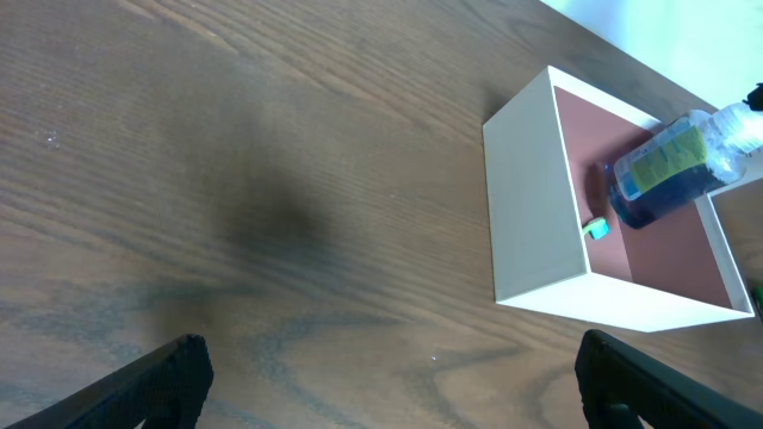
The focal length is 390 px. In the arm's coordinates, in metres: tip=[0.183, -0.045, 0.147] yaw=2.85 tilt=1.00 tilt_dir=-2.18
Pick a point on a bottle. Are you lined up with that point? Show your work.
Bottle: at (687, 162)
Spot straight below the gripper: (260, 383)
Error right in the image ≈ 0.324 m
Error up in the image ≈ 0.185 m
Image right, in the arm's axes = (cos(yaw), sin(yaw)) = (cos(2.85), sin(2.85)) = (-0.958, 0.287)
Image up, in the arm's axes = (-sin(yaw), cos(yaw)) = (-0.287, -0.958)
Move = error right · image right + error up · image up = 0.324 · (-0.958, 0.287) + 0.185 · (-0.287, -0.958) = (-0.363, -0.084) m
New position = tip + move = (0.183, -0.045) + (-0.363, -0.084) = (-0.180, -0.129) m
Distance to move = √((-0.363)² + (-0.084)²) = 0.373 m
Lined up (within 0.02 m)? 0.373 ≥ 0.02, so no
